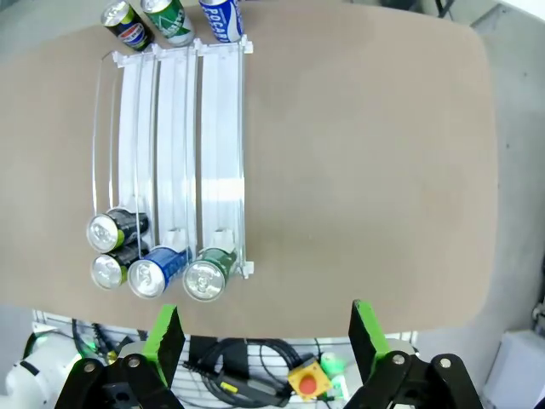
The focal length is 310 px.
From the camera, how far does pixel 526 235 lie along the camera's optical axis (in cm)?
137.0

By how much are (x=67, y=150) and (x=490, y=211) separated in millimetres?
804

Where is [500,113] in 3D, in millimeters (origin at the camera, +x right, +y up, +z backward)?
(1237, 540, -1312)

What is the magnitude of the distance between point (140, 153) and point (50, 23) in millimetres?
1710

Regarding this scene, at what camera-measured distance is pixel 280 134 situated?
1.573ft

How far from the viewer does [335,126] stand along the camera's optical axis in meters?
0.48

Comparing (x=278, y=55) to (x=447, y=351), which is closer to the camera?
(x=278, y=55)

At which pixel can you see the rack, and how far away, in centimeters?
(174,153), 47.9 centimeters

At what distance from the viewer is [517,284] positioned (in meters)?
1.40

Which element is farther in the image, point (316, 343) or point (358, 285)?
point (316, 343)

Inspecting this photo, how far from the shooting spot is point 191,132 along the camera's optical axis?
0.48 m

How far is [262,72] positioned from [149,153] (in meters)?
0.23

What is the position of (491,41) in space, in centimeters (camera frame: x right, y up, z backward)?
(125.8, 98.7, -126.8)

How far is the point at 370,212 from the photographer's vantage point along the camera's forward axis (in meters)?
0.49

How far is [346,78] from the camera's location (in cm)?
46.8

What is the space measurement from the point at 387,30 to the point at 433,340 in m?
1.56

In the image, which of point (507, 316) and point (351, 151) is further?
point (507, 316)

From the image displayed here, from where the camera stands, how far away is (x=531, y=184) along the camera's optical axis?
1.34m
